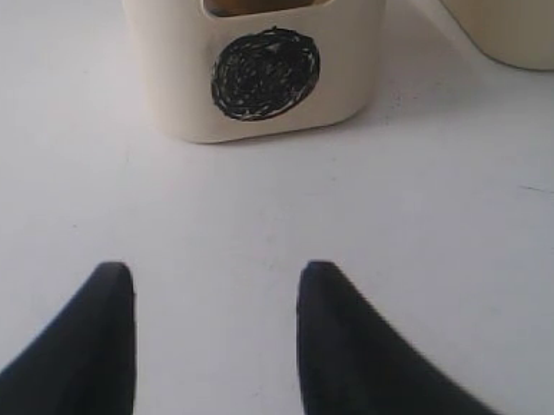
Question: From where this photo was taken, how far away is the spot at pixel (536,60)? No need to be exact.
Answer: 51 cm

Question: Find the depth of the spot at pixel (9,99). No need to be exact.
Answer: 50 cm

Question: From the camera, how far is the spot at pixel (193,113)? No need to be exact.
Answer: 43 cm

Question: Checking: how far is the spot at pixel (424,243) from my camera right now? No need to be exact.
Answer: 38 cm

